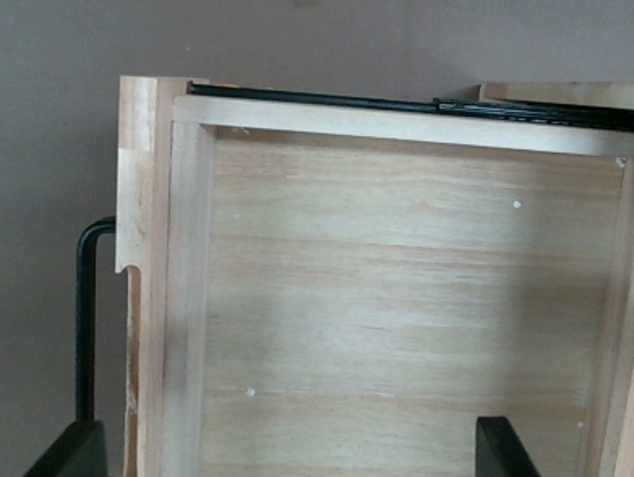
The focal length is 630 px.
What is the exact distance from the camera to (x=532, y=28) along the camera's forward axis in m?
0.578

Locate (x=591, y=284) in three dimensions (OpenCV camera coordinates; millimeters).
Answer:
(181, 30, 411)

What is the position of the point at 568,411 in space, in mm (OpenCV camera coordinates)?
(173, 118, 434)

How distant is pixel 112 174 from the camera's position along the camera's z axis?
604 millimetres

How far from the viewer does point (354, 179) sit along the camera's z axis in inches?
15.45

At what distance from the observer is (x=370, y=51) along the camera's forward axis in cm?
58.1

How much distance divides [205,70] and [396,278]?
296 mm

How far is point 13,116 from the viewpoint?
0.589 meters

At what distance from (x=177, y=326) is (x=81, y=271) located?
0.199ft

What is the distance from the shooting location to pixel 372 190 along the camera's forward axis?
0.395 m

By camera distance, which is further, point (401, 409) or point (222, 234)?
point (401, 409)

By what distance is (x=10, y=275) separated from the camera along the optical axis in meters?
0.625

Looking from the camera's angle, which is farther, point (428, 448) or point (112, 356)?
point (112, 356)

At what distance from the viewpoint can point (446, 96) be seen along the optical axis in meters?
0.596

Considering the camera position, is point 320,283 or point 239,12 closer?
point 320,283

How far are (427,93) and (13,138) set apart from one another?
394 millimetres

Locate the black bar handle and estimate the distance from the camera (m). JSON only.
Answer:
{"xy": [85, 318], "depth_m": 0.360}

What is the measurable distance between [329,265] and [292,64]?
0.832ft
